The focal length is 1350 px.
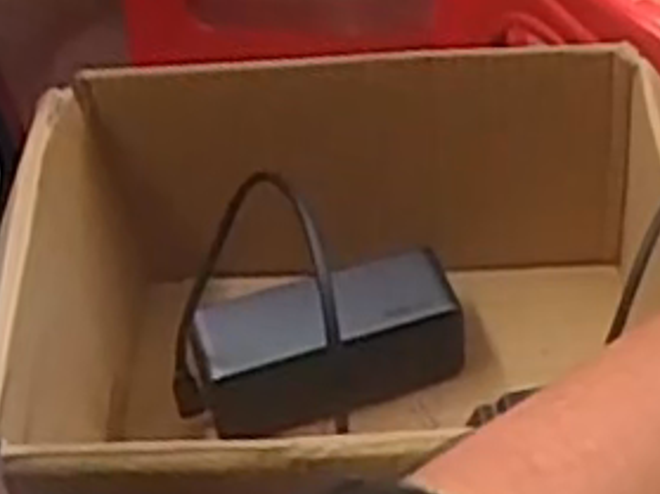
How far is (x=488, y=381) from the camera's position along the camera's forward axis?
697 mm

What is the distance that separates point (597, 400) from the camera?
0.315m

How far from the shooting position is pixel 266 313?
2.220ft

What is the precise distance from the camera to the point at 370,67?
24.98 inches

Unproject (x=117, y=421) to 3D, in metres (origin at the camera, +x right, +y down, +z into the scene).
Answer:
(-0.100, 0.083, 0.651)

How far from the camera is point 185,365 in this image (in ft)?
2.194

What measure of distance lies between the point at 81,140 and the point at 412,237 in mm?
181

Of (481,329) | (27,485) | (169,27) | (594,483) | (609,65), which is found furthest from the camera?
(169,27)

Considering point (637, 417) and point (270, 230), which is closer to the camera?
point (637, 417)

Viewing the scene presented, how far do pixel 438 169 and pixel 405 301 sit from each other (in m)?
0.071

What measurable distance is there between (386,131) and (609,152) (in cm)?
11.6

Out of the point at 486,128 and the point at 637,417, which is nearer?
the point at 637,417

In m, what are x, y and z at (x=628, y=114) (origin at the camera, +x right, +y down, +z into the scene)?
(0.149, -0.066, 0.665)

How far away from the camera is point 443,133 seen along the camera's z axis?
66.6cm

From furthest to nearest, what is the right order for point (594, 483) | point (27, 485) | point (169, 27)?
point (169, 27) → point (27, 485) → point (594, 483)

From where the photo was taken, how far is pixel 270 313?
67.6 centimetres

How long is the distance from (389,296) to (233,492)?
18.8cm

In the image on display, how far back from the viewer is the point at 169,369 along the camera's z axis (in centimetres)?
68.2

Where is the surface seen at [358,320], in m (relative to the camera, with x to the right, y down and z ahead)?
(0.014, 0.036, 0.668)

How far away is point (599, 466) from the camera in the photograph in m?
0.295

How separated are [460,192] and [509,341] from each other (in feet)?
0.283

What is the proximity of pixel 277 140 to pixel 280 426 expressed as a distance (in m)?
0.142
